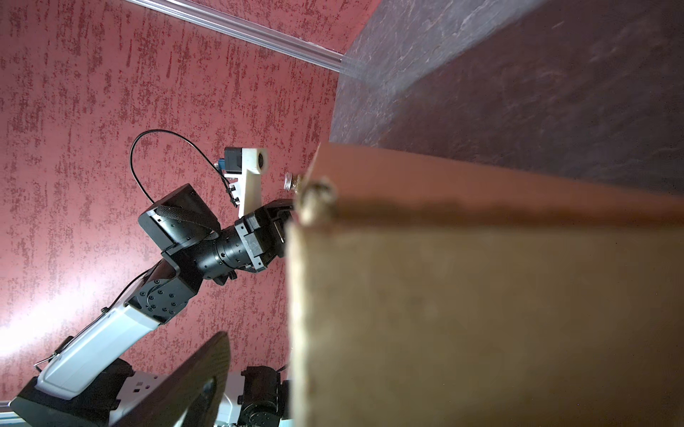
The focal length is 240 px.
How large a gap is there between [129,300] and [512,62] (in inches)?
18.72

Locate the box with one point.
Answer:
(481, 314)

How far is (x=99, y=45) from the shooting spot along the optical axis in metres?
0.586

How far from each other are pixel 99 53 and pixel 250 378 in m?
0.795

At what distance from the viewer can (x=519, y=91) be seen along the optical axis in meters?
0.168

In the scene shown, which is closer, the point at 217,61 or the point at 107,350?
the point at 107,350

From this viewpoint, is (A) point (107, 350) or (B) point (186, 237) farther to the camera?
(A) point (107, 350)

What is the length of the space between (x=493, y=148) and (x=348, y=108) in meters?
0.424

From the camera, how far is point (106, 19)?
583mm

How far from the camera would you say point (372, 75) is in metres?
0.438

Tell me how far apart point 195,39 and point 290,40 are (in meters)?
0.249

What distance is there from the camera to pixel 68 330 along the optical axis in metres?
0.643

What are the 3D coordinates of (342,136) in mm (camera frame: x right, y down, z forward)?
(11, -158, 575)

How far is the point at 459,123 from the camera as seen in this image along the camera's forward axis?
22.0 cm

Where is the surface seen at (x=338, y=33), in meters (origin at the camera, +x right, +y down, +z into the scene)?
(0.001, -0.423, 0.625)

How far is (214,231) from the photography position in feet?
1.065

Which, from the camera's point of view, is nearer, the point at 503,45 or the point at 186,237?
the point at 503,45

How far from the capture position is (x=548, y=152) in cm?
14.6
